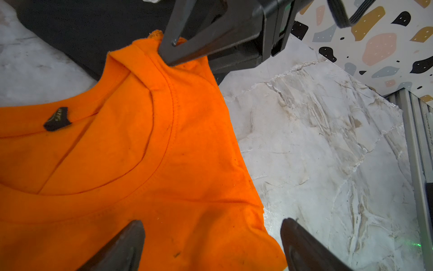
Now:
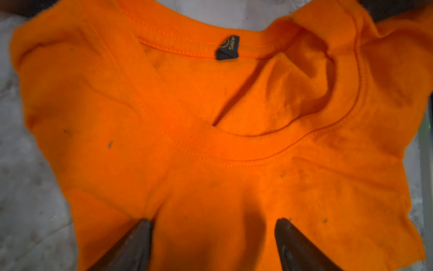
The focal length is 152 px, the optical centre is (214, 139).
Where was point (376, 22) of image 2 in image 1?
moved
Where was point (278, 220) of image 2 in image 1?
moved
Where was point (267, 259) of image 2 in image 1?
out of view
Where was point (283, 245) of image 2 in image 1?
on the gripper
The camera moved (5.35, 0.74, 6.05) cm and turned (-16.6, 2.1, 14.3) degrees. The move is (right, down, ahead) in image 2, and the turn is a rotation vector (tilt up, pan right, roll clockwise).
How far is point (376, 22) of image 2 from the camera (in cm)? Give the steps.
Match in image 1: it moved, so can't triangulate
Estimated depth ≈ 9.3 cm
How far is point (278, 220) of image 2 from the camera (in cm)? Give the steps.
Match in image 1: it moved, so can't triangulate
Estimated depth ≈ 9.1 cm
